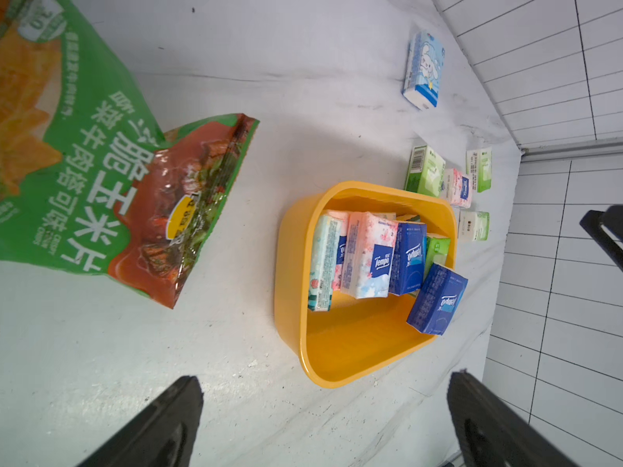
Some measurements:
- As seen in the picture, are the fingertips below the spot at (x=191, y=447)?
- No.
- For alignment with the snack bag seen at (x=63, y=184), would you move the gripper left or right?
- Looks like left.
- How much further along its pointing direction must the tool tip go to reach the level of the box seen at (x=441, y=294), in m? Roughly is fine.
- That'd be 0.17 m.
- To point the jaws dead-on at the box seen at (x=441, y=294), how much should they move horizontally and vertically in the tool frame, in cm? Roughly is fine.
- Shift 14 cm right and 10 cm down.
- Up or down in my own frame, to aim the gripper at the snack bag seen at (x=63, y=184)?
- Shift up.
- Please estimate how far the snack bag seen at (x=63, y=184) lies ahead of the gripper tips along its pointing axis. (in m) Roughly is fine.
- Roughly 0.05 m.
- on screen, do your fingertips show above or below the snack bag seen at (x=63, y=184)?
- The fingertips appear below the snack bag seen at (x=63, y=184) in the image.
